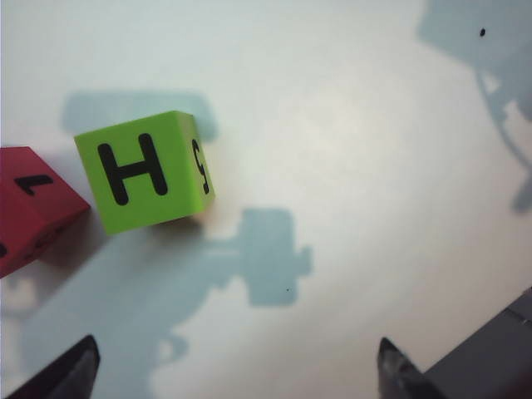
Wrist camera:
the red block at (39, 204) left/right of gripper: Left.
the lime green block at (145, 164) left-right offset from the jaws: 0.054 meters to the left.
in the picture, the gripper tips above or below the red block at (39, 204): Below.
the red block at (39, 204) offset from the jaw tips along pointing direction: 0.103 meters.
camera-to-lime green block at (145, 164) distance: 0.183 meters.
